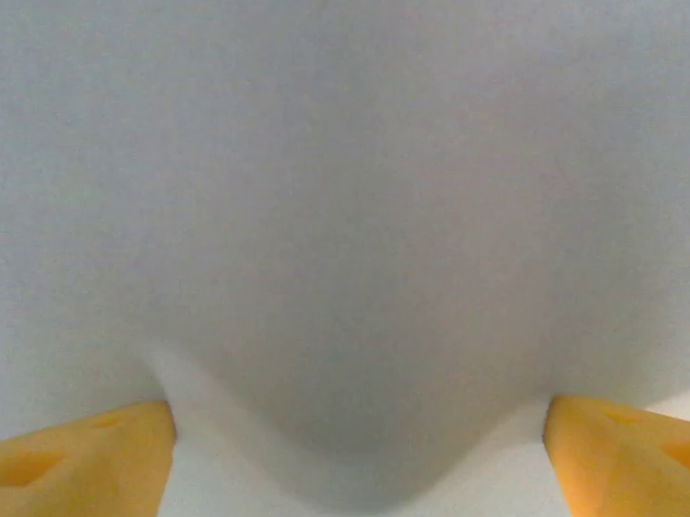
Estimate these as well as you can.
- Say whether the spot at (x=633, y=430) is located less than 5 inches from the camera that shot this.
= Yes.
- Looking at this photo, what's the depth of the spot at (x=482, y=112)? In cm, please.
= 6.7
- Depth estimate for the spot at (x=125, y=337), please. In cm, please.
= 8.5
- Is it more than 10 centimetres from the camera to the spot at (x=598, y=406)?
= No.
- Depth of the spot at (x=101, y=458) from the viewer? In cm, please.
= 6.9
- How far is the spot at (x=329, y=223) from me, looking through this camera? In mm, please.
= 74
